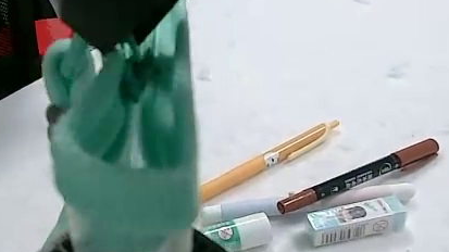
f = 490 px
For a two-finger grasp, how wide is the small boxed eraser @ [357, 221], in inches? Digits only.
0.8
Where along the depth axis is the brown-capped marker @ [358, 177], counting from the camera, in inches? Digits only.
12.6
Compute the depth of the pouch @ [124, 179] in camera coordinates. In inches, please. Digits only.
3.8
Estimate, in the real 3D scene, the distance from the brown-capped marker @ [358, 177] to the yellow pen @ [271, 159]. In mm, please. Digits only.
61
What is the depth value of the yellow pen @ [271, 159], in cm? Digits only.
35.8
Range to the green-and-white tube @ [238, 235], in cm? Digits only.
30.6
